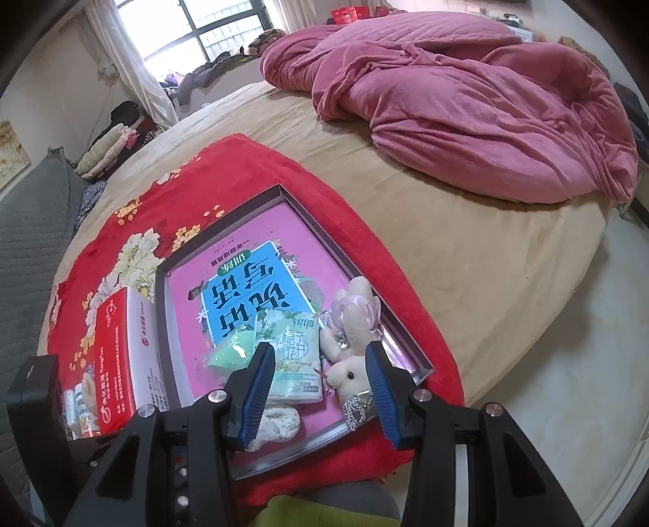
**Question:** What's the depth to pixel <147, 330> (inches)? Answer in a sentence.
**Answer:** The distance between the lens and pixel <147, 330> is 9.1 in.

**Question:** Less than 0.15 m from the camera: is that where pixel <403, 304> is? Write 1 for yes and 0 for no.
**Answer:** 0

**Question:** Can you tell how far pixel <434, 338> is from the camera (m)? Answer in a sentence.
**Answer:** Pixel <434, 338> is at a depth of 0.198 m.

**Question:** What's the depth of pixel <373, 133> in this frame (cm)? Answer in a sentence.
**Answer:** The depth of pixel <373, 133> is 35.6 cm.

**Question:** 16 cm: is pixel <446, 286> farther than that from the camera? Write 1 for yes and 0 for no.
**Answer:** 1

